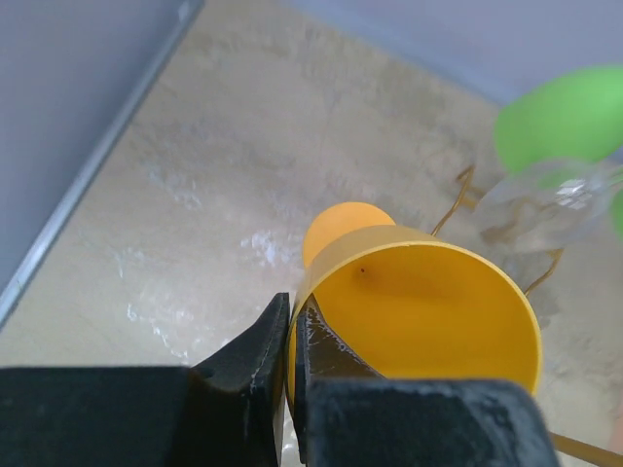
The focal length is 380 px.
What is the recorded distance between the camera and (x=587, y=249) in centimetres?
54.8

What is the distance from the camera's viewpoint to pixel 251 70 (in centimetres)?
51.5

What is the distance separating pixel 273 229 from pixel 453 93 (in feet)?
1.144

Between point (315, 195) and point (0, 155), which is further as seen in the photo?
point (315, 195)

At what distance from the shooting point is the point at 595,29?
18.29 inches

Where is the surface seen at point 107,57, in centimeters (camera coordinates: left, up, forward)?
(24.6, 21.1, 44.1)

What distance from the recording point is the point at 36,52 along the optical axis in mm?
346

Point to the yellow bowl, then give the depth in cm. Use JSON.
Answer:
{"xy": [428, 302], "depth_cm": 18.6}

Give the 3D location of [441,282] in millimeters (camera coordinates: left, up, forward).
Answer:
(-59, -22, 180)

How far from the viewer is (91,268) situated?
42.0cm

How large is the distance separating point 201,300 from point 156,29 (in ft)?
1.205

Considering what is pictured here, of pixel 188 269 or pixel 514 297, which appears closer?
pixel 514 297

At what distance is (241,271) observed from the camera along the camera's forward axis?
1.472 feet

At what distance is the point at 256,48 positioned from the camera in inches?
20.68

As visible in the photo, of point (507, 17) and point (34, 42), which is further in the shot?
point (507, 17)

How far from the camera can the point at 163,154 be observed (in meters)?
0.465

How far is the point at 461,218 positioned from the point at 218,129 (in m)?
0.347

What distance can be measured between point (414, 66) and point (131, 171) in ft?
1.401
